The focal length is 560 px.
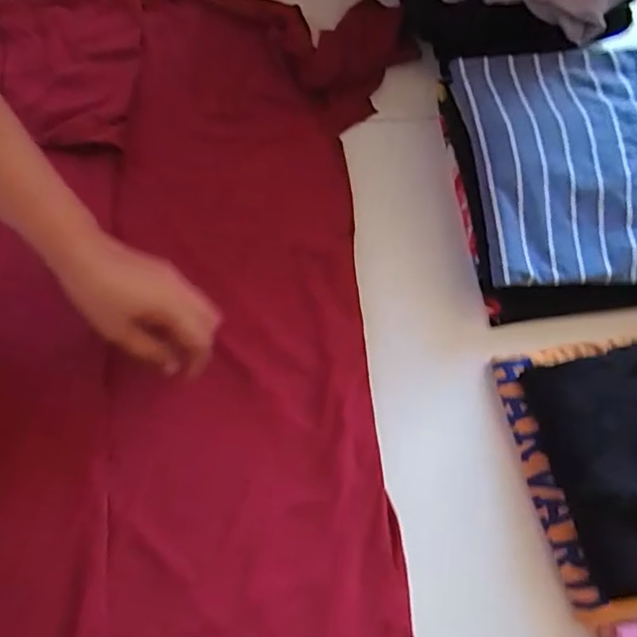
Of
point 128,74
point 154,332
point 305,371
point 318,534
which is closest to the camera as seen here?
point 154,332

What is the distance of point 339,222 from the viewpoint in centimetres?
54.9

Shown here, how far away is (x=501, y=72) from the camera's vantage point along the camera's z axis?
1.821 feet

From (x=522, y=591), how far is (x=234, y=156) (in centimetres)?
47.5

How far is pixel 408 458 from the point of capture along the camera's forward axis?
0.548 m

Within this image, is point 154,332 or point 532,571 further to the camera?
point 532,571

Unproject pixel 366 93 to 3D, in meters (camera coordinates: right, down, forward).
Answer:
(0.049, -0.240, 0.591)

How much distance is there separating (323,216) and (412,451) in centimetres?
24.2

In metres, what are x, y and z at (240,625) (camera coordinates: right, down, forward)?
(-0.062, 0.237, 0.433)

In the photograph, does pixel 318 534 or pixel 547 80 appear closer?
pixel 318 534

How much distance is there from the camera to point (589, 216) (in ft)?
1.680

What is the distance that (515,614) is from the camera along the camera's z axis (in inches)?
19.25

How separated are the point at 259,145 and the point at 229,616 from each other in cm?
43.2

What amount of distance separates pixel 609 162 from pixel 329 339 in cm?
30.4

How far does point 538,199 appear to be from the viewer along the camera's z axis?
0.513 metres

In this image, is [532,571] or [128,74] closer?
[532,571]

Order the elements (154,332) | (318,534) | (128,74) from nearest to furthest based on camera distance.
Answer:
(154,332) < (318,534) < (128,74)

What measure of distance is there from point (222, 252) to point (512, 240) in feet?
0.844

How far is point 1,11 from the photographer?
1.863 feet

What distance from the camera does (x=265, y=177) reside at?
55.6cm

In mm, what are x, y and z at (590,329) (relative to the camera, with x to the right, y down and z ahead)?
(249, 9, 543)

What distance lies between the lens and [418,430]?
55.0 cm

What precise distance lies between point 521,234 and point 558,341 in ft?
0.365
